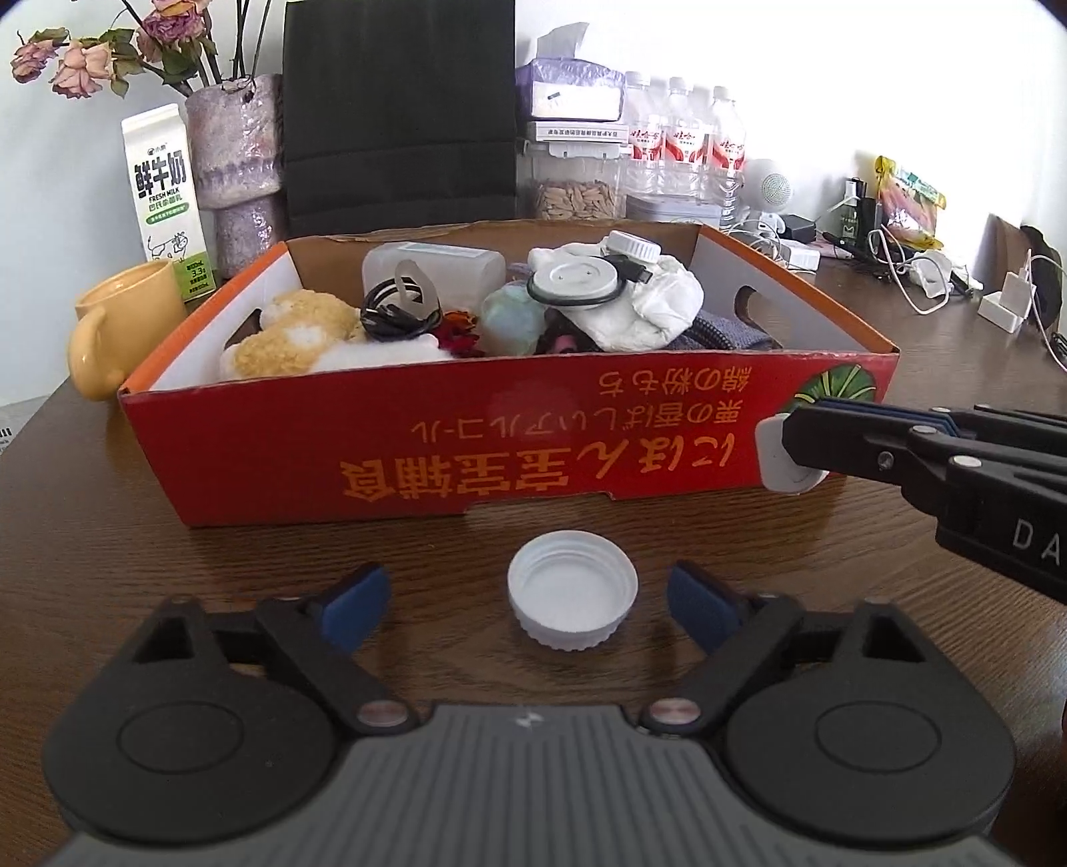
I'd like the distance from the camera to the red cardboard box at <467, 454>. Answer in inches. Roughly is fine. 7 in.
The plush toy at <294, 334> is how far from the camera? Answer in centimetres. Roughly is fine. 20 cm.
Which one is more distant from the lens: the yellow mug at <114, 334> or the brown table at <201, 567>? The yellow mug.
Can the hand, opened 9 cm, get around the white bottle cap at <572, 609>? Yes.
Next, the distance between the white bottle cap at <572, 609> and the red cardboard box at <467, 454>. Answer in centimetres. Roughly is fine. 6 cm.
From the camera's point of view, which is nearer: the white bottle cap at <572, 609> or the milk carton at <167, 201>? The white bottle cap.
